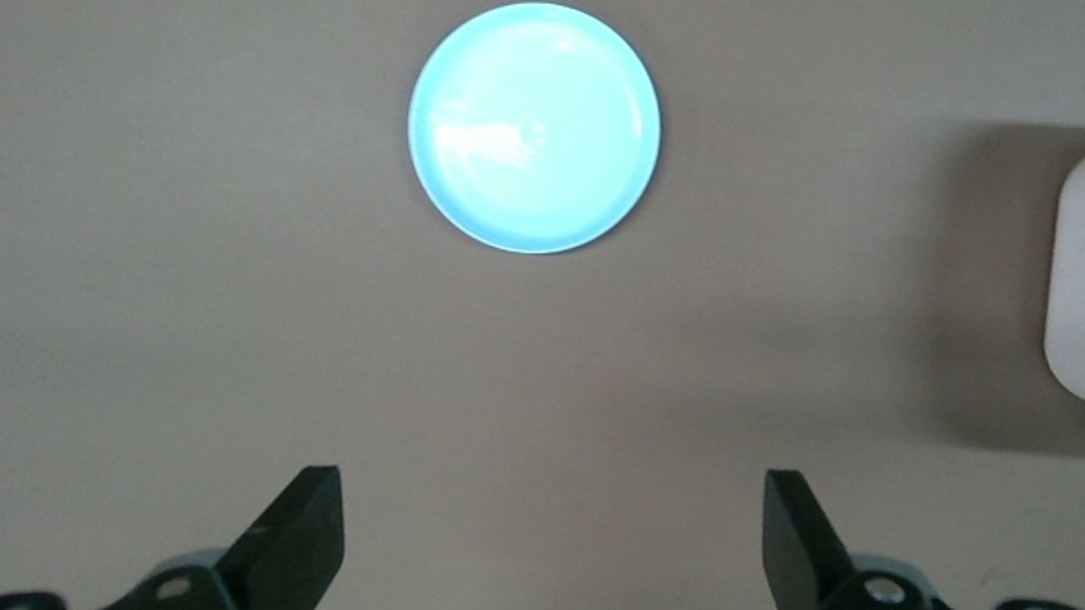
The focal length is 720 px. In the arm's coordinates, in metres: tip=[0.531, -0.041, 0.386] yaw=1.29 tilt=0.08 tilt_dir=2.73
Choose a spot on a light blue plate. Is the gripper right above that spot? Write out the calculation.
Light blue plate: pixel (536, 119)
Going straight down, the gripper lands at: (580, 317)
Offset right in the picture ≈ -0.030 m
Offset up in the picture ≈ 0.153 m
Picture right, in the arm's axes = (cos(yaw), sin(yaw)) = (cos(1.29), sin(1.29)) = (0.277, 0.961)
Picture up, in the arm's axes = (-sin(yaw), cos(yaw)) = (-0.961, 0.277)
Move = offset right · picture right + offset up · picture up = -0.030 · (0.277, 0.961) + 0.153 · (-0.961, 0.277) = (-0.155, 0.014) m
Goal = tip + move = (0.531, -0.041) + (-0.155, 0.014) = (0.376, -0.027) m
Length of the move = √((-0.155)² + 0.014²) = 0.156 m
Lined up (within 0.02 m)? 0.156 ≥ 0.02, so no
